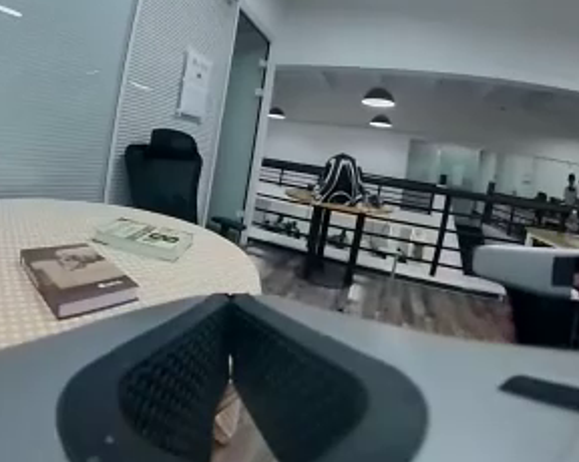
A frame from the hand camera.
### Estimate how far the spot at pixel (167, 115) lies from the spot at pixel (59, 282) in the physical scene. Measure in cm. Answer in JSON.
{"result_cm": 152.4}

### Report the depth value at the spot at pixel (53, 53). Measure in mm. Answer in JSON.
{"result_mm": 856}

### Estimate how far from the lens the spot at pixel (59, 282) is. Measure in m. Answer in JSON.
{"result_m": 0.451}

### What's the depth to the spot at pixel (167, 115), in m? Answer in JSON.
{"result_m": 1.688}

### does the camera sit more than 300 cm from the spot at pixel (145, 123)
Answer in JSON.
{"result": false}

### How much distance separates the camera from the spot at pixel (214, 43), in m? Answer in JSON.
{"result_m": 1.922}

